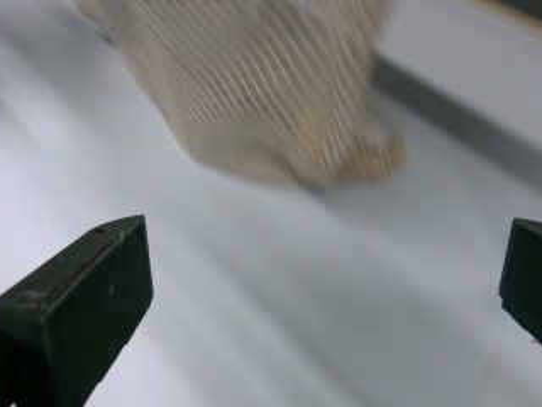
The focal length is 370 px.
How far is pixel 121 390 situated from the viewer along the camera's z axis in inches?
7.17

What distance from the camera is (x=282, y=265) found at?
215 mm

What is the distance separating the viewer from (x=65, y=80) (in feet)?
0.98

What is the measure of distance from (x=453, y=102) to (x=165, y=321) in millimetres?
262

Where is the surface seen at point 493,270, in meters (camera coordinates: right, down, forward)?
(0.132, 0.040, 0.211)

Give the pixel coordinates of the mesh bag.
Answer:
(271,85)

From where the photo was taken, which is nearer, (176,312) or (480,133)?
(176,312)

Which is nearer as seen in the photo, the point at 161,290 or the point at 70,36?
the point at 161,290

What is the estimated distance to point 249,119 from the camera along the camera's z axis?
0.20m

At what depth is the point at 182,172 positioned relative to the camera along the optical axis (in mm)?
251

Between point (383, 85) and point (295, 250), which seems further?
point (383, 85)

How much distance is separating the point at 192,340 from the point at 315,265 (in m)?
0.08

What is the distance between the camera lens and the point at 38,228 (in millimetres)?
230

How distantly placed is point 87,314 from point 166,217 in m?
0.17

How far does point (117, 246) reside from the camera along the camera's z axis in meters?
0.08

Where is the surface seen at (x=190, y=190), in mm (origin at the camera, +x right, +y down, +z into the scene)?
(-52, -8, 243)

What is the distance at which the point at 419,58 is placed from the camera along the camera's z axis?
1.029 feet

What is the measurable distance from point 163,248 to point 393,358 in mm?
142
